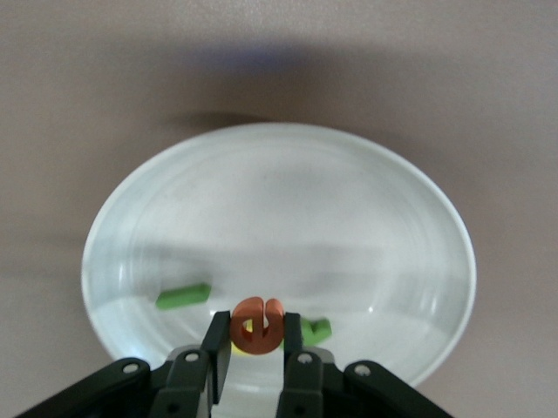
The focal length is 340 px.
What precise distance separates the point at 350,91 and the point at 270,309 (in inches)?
4.08

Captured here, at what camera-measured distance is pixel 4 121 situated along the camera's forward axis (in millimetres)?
153

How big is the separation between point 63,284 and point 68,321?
0.031m

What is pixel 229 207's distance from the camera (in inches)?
6.72

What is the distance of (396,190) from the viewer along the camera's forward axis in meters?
0.157

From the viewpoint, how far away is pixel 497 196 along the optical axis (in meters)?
0.169

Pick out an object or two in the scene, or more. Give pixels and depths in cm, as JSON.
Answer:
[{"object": "beige plate", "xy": [279, 183], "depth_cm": 16.4}]

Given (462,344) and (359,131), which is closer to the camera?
(359,131)

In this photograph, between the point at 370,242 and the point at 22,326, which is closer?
the point at 370,242

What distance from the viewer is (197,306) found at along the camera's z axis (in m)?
0.201

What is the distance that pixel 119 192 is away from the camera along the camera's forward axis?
0.142 metres

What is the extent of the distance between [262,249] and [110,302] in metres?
0.086

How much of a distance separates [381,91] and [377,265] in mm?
92

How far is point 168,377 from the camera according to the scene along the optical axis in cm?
10.8

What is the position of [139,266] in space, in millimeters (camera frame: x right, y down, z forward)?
(-77, 30, 182)

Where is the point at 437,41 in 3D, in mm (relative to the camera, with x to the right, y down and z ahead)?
(64, -70, 137)

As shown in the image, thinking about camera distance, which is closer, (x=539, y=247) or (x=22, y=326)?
(x=539, y=247)

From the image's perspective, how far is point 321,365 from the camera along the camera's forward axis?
0.115 meters
